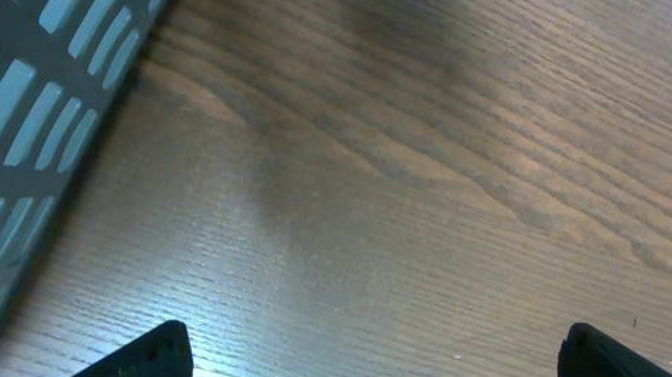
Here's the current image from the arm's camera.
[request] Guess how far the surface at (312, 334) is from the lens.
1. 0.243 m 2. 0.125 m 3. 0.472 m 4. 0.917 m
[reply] 1
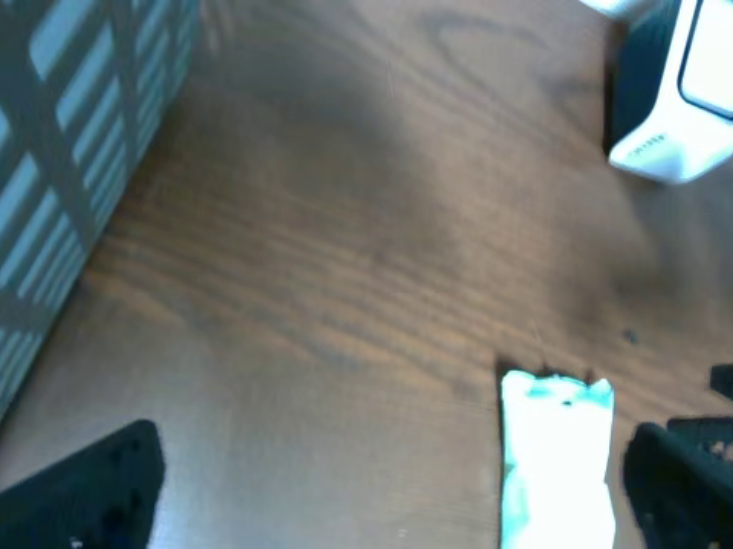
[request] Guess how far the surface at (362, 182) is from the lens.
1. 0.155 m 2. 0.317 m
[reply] 2
